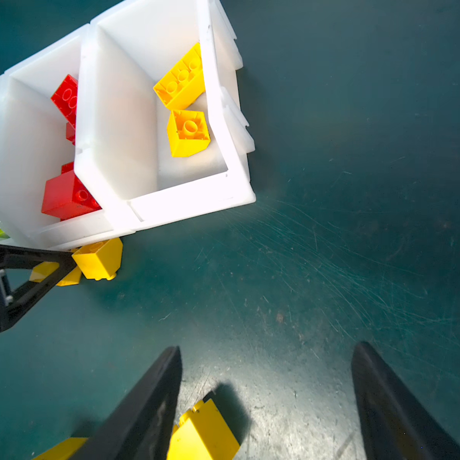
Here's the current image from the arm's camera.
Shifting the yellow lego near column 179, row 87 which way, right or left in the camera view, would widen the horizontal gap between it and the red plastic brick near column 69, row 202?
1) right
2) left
1
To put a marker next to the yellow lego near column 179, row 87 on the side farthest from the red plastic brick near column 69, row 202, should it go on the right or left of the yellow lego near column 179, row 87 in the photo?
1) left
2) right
2
